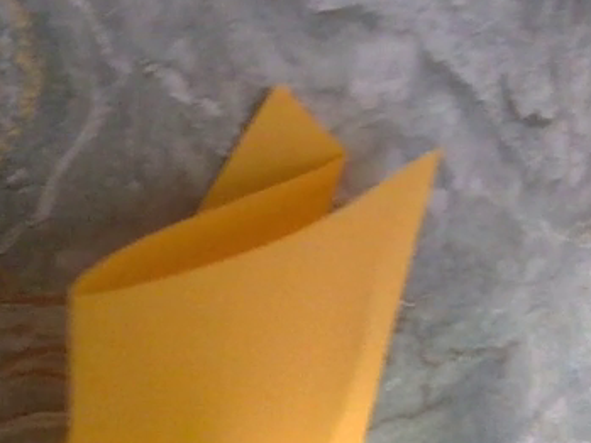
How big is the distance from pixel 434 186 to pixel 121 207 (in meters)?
0.094

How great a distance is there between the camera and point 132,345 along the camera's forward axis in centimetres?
9.4

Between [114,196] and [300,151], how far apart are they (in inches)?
1.65

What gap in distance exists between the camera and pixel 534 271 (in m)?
0.236

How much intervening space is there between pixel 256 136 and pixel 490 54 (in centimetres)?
8.6

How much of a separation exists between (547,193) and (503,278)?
3.4 centimetres

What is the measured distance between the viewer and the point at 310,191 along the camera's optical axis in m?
0.129

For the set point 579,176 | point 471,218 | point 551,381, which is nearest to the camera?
point 471,218

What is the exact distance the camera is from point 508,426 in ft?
0.833

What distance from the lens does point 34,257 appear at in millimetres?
91

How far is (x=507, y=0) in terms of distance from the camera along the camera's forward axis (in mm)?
179

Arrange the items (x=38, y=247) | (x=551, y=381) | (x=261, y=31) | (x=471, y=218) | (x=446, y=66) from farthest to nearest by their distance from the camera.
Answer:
(x=551, y=381)
(x=471, y=218)
(x=446, y=66)
(x=261, y=31)
(x=38, y=247)

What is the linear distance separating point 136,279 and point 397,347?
94 millimetres

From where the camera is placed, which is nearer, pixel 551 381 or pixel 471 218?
pixel 471 218

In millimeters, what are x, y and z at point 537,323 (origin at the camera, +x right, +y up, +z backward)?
(88, -38, -251)

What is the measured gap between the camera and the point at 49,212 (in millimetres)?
91

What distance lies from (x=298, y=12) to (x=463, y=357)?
0.128 metres

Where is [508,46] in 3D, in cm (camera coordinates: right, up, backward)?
(5.5, 4.5, -18.5)

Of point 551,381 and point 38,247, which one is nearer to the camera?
point 38,247

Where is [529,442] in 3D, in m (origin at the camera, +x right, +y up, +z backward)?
(0.096, -0.092, -0.278)

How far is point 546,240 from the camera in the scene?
0.779ft

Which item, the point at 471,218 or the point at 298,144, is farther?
the point at 471,218

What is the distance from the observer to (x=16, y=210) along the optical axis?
0.087m
